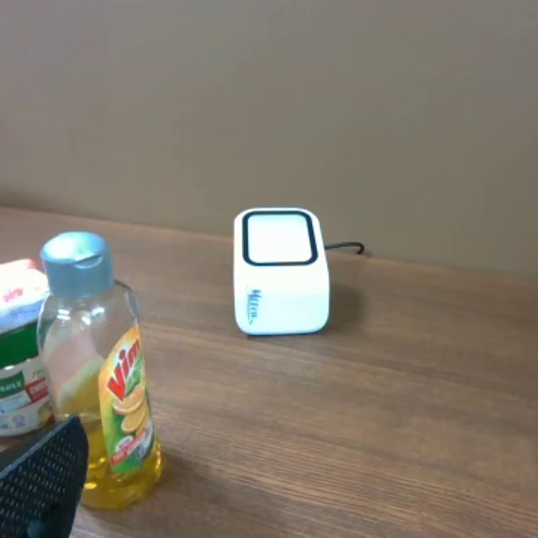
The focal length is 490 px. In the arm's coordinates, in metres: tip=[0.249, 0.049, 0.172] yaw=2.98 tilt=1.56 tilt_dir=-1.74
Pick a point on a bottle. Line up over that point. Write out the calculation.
Bottle: at (88, 323)
Where the gripper would land: below the image
Error right in the image ≈ -0.114 m
Error up in the image ≈ 0.136 m
Image right, in the arm's axes = (cos(yaw), sin(yaw)) = (cos(2.98), sin(2.98)) = (-0.987, 0.161)
Image up, in the arm's axes = (-sin(yaw), cos(yaw)) = (-0.161, -0.987)
Move = error right × image right + error up × image up = -0.114 × (-0.987, 0.161) + 0.136 × (-0.161, -0.987) = (0.091, -0.153) m
New position = tip + move = (0.249, 0.049) + (0.091, -0.153) = (0.340, -0.104) m
Length of the move = √(0.091² + (-0.153)²) = 0.178 m
Lined up before moving (within 0.02 m)? 0.178 ≥ 0.02, so no
